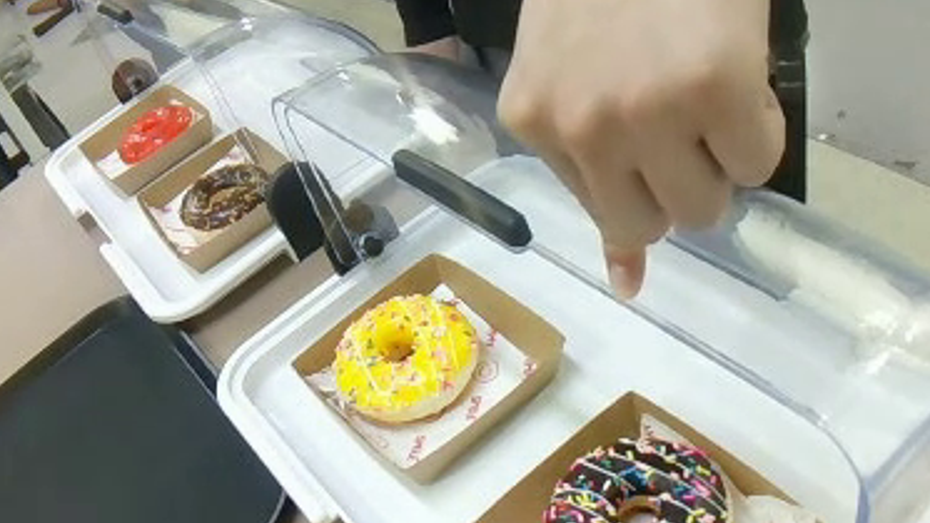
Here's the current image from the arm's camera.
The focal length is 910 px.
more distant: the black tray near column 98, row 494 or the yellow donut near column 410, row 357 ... black tray
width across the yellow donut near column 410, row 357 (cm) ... 8.8
